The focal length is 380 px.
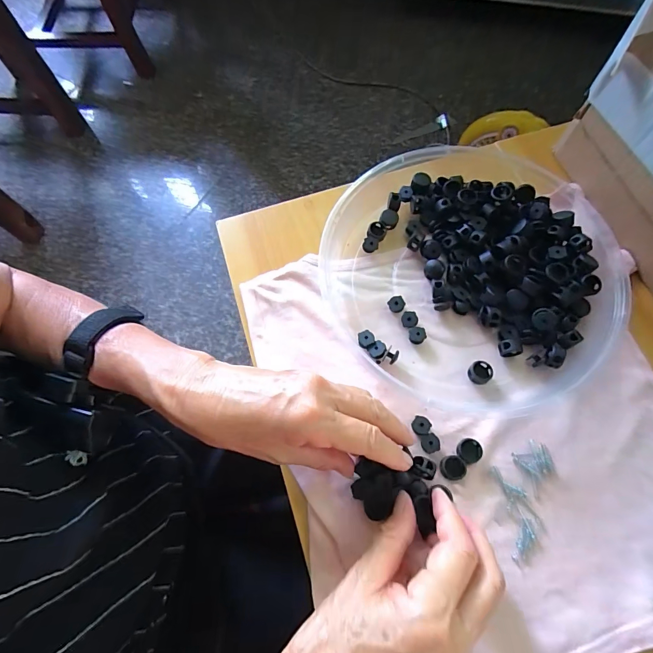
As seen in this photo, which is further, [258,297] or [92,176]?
[92,176]

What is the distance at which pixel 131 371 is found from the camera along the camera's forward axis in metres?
0.248

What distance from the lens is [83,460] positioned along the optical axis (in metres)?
0.291

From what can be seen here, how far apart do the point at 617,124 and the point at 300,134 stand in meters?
0.909

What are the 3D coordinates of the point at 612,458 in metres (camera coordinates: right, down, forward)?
(0.210, 0.097, 0.281)

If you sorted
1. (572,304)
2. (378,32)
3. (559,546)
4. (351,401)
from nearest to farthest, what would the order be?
(351,401), (559,546), (572,304), (378,32)

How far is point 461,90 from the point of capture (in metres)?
1.142

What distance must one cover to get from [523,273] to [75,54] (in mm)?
1448

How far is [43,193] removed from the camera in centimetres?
100.5

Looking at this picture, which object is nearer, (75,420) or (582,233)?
(75,420)

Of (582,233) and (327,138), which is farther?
(327,138)

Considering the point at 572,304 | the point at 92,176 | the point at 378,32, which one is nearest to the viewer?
the point at 572,304

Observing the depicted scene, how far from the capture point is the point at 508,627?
245 mm

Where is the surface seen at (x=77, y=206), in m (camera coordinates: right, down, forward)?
(-0.659, -0.318, 0.991)

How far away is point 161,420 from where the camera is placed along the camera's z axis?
36.9cm

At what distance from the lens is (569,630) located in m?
0.243

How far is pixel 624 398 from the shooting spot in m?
0.293

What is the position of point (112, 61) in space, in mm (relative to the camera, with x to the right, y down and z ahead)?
(-653, -807, 1142)

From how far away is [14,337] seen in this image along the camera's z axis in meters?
0.288

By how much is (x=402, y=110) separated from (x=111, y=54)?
2.905 feet

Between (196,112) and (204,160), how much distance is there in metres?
0.152

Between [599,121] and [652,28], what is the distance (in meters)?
0.068

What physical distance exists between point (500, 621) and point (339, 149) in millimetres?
1040
